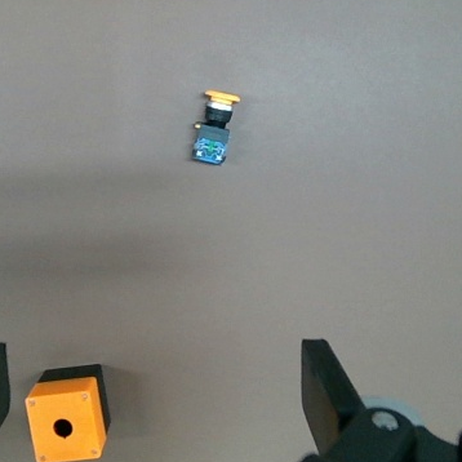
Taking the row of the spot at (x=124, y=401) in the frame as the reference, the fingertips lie above it.
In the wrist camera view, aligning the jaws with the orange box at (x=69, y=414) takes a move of 11 centimetres to the left and 25 centimetres down.
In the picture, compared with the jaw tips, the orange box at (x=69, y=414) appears lower.
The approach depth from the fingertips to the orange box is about 35 centimetres.
